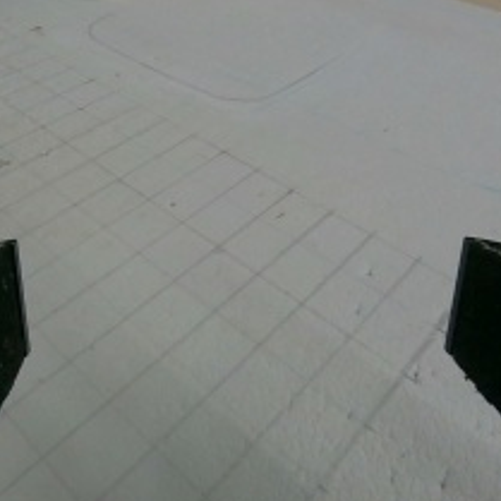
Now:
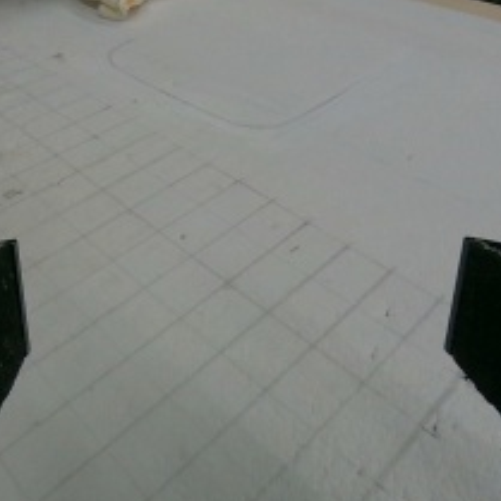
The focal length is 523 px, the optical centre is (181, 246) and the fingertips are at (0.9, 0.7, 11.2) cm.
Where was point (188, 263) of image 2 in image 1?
[179, 229]
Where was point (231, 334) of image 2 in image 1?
[224, 294]
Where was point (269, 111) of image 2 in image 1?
[251, 85]
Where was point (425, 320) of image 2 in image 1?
[405, 278]
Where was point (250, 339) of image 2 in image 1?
[242, 298]
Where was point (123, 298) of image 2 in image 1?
[119, 262]
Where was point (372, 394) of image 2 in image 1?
[359, 345]
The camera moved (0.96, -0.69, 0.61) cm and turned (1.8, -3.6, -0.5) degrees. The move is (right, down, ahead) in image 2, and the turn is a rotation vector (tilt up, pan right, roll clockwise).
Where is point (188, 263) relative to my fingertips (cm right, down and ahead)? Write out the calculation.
Same point in image 1: (179, 229)
Lens distortion: small
Without the rotation = (179, 229) rotated by (-1.8, 3.6, 0.5) degrees = (212, 246)
Shift in x = 212 − 188 = 24 px
Pixels from centre = 212 − 181 = 31 px
Depth = (focal length × move right − pixels from centre × move ahead) ÷ shift = (523 × 0.96 − 31 × 0.61) ÷ 24 = (502.08 − 18.91) ÷ 24 = 483.17 ÷ 24 = 20.1 cm
Right of the camera = (x − centre x) × depth ÷ focal length = (188 − 181) × 20.1 ÷ 523 = 0.3 cm
Down from the camera = (y − centre y) × depth ÷ focal length = (263 − 246) × 20.1 ÷ 523 = 0.7 cm
From the fingertips = (right, down, depth) − fingertips = (0.3, 0.7, 20.1) − (0.9, 0.7, 11.2) = (-0.6, 0.0, 8.9) cm
Between the fingers? no
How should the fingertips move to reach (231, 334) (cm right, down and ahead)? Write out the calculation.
Same point in image 1: (224, 294)
Lens distortion: small
Without the rotation = (224, 294) rotated by (-1.8, 3.6, 0.5) degrees = (257, 312)
Shift in x = 257 − 231 = 26 px
Pixels from centre = 257 − 181 = 76 px
Depth = (focal length × move right − pixels from centre × move ahead) ÷ shift = (523 × 0.96 − 76 × 0.61) ÷ 26 = (502.08 − 46.36) ÷ 26 = 455.72 ÷ 26 = 17.5 cm
Right of the camera = (x − centre x) × depth ÷ focal length = (231 − 181) × 17.5 ÷ 523 = 1.7 cm
Down from the camera = (y − centre y) × depth ÷ focal length = (334 − 246) × 17.5 ÷ 523 = 2.9 cm
From the fingertips = (right, down, depth) − fingertips = (1.7, 2.9, 17.5) − (0.9, 0.7, 11.2) = (0.8, 2.2, 6.3) cm
Between the fingers? no
